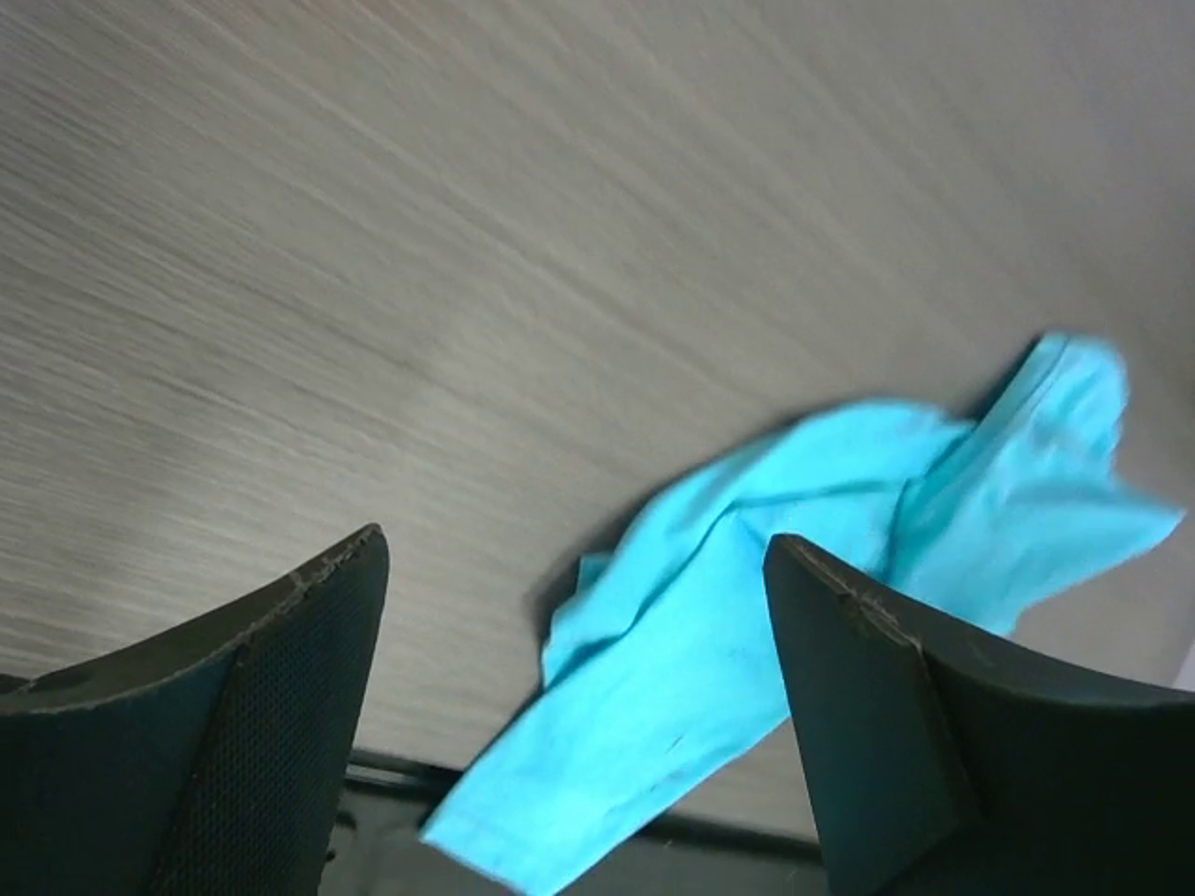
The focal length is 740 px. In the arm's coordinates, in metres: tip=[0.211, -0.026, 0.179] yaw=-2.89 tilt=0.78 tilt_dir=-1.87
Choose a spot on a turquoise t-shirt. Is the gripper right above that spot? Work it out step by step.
Turquoise t-shirt: at (747, 579)
Going straight down, the gripper lands at: (390, 410)
Offset right in the image ≈ 0.180 m
Offset up in the image ≈ -0.105 m
Image right, in the arm's axes = (cos(yaw), sin(yaw)) = (cos(-2.89), sin(-2.89)) = (-0.969, -0.249)
Image up, in the arm's axes = (-sin(yaw), cos(yaw)) = (0.249, -0.969)
Move = offset right × image right + offset up × image up = 0.180 × (-0.969, -0.249) + (-0.105) × (0.249, -0.969) = (-0.201, 0.057) m
New position = tip + move = (0.211, -0.026) + (-0.201, 0.057) = (0.010, 0.031) m
Distance to move = √((-0.201)² + 0.057²) = 0.209 m
Lined up (within 0.02 m)? 0.209 ≥ 0.02, so no
